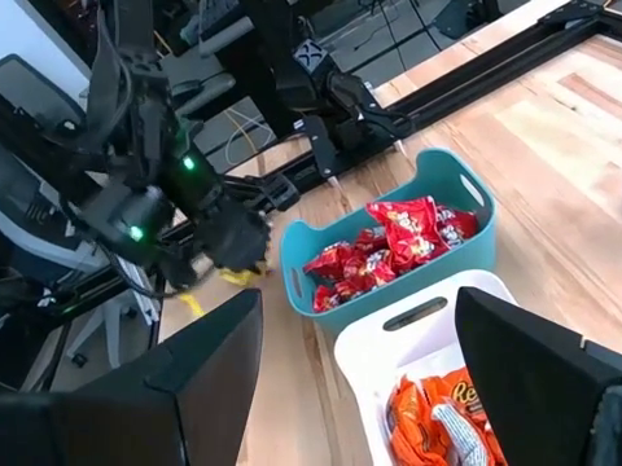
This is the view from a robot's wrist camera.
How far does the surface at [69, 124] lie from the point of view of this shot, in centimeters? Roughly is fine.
313 cm.
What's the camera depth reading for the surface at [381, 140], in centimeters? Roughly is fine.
60 cm.
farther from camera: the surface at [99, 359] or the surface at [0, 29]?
The surface at [0, 29].
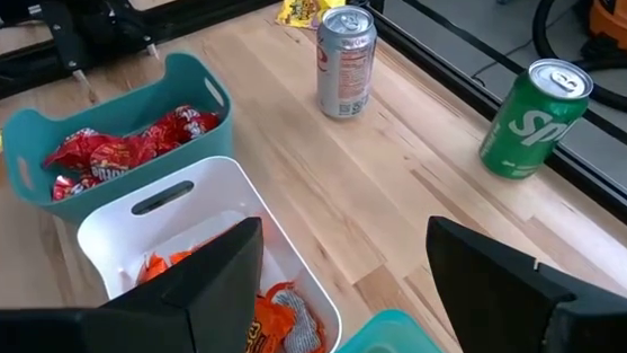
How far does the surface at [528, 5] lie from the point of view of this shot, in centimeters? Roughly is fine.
210 cm.
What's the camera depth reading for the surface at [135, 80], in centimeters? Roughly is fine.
52 cm.
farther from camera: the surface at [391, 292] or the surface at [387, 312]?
The surface at [391, 292].
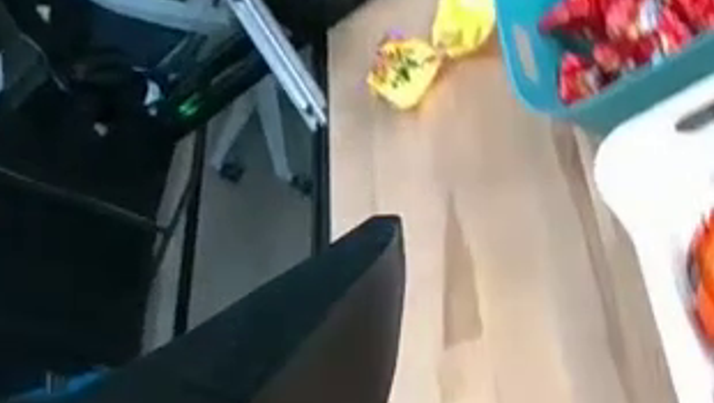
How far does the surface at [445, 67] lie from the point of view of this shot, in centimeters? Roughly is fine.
59 cm.
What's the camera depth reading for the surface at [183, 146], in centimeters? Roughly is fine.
286 cm.
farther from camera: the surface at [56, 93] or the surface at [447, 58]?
The surface at [56, 93].
